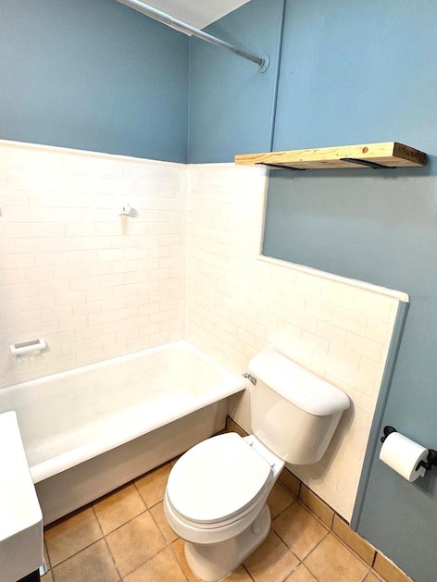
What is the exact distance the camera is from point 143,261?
2184 mm

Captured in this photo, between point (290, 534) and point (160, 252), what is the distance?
1.77m

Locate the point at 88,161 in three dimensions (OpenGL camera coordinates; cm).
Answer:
(-71, 73, -183)

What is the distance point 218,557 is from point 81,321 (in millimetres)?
1426

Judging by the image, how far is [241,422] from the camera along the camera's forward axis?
204 centimetres

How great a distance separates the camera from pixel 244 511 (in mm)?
1254

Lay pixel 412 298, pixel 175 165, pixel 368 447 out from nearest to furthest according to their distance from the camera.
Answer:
pixel 412 298, pixel 368 447, pixel 175 165

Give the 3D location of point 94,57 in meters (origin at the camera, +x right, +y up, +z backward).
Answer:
(-0.64, 1.24, -1.72)

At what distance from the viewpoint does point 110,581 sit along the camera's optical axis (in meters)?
1.40

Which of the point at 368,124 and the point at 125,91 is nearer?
the point at 368,124

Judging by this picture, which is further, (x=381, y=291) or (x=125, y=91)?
(x=125, y=91)

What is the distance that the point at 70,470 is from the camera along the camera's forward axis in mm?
1511

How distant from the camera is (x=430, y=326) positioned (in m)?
1.08

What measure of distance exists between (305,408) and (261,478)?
0.35 metres

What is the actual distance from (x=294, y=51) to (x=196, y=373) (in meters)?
1.97

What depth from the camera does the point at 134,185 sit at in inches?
79.2

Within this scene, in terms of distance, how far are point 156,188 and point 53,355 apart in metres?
1.20

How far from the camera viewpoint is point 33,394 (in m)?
1.94

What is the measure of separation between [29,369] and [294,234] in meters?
1.68

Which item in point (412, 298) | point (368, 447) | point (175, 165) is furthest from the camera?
point (175, 165)

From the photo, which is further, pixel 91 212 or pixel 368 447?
pixel 91 212

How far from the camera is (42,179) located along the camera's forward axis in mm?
1731

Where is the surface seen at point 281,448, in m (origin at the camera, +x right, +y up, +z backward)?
(0.30, -0.72, -1.47)
